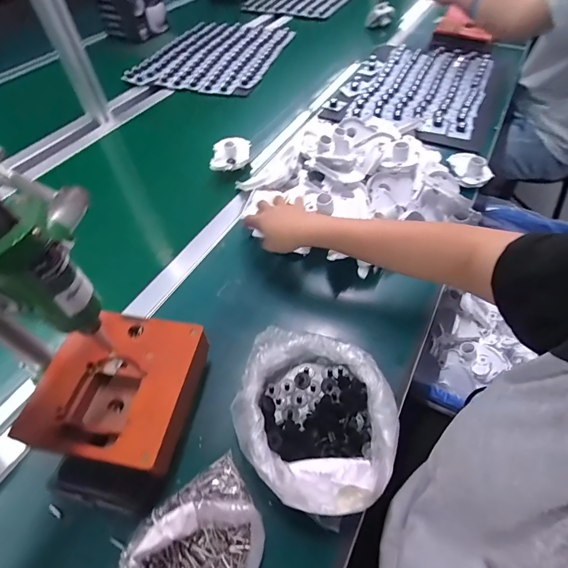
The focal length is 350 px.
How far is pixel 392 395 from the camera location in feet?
1.31

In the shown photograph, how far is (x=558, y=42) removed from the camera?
0.74 metres

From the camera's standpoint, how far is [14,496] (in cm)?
40.1

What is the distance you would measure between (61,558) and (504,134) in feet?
4.17

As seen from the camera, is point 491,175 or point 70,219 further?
point 491,175

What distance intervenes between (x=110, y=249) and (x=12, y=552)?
0.82 m

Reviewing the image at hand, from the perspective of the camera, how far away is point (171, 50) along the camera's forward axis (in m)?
1.00

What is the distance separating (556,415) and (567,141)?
99.2cm

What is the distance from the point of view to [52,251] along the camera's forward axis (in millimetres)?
242

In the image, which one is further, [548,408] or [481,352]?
[481,352]

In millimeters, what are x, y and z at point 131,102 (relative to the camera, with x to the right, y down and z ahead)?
(-398, -473, 910)

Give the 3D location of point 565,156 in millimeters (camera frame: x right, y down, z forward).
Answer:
(764, -347, 949)

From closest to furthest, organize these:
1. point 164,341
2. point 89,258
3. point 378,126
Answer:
point 164,341, point 378,126, point 89,258

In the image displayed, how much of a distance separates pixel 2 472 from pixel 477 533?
0.50 meters

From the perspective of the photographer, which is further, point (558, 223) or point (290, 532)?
point (558, 223)

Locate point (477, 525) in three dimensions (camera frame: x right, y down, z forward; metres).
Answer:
(0.144, 0.179, 0.259)

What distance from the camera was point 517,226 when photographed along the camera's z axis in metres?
0.80

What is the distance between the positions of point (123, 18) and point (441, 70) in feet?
3.06

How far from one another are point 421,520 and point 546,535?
11.9 cm

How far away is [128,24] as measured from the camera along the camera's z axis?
1.06 m

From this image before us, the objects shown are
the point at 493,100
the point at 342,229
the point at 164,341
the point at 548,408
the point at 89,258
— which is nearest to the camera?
the point at 548,408

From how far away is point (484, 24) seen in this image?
84.7 centimetres

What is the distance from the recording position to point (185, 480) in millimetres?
372
